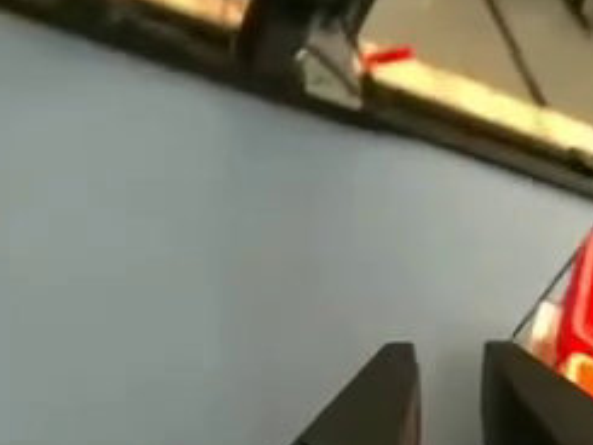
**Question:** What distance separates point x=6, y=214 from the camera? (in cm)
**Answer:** 45.0 cm

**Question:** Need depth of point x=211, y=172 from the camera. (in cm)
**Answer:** 53.9 cm

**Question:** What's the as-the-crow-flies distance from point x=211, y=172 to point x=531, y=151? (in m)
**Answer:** 0.327 m

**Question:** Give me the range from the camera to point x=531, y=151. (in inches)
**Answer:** 28.2 in

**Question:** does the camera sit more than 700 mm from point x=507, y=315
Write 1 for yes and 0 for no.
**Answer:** 0

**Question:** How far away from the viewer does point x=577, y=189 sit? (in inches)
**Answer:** 27.7 in

